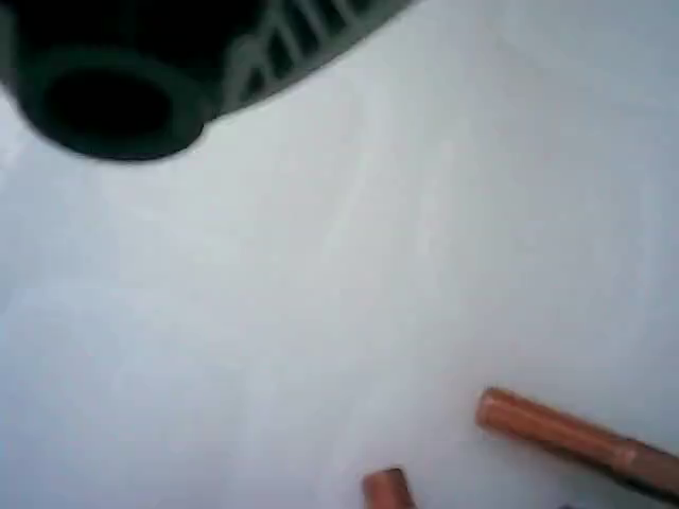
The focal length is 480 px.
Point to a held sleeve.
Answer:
(106,101)

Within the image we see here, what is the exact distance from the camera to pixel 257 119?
8.23 inches
